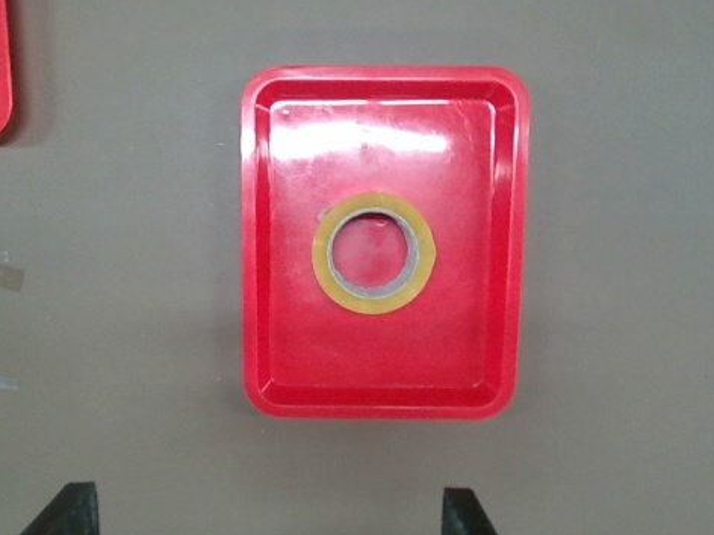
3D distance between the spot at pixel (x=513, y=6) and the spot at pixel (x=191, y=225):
37.1 cm
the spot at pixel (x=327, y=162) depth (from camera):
57.3 cm
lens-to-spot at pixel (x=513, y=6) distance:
56.7 cm
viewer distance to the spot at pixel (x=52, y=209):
56.5 cm
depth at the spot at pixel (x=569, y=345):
60.2 cm
